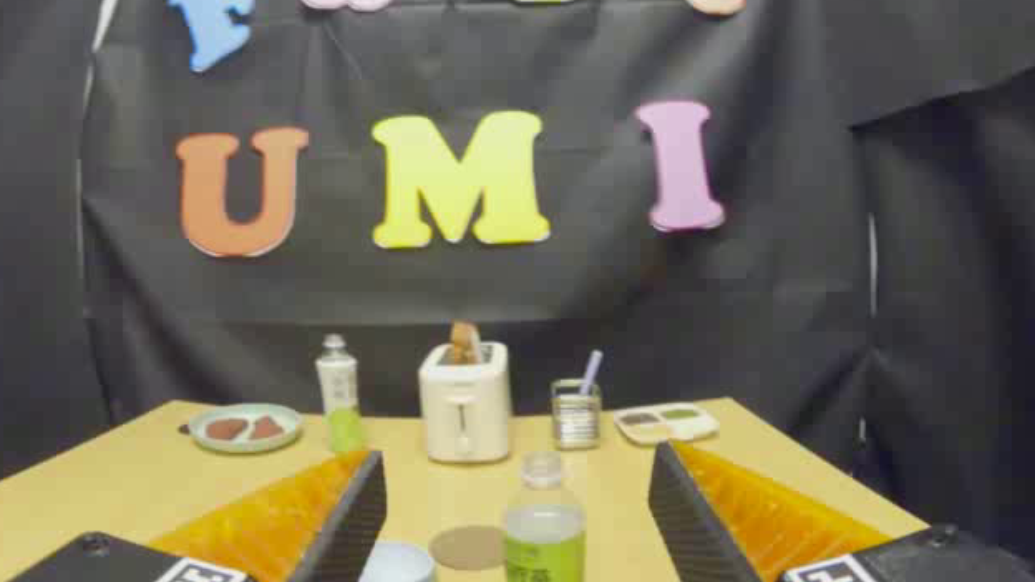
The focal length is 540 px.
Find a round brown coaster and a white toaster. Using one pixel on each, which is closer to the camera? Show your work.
Round brown coaster: pixel (468, 548), depth ≈ 42.9 cm
White toaster: pixel (463, 402), depth ≈ 66.6 cm
Depths: 42.9 < 66.6
Closer to the camera: round brown coaster
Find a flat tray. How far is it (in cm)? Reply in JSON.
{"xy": [665, 423], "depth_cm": 75.1}
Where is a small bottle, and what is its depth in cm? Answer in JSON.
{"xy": [339, 385], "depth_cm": 69.9}
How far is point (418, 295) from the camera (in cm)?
97.8
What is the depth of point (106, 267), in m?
0.911
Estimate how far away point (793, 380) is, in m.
0.993
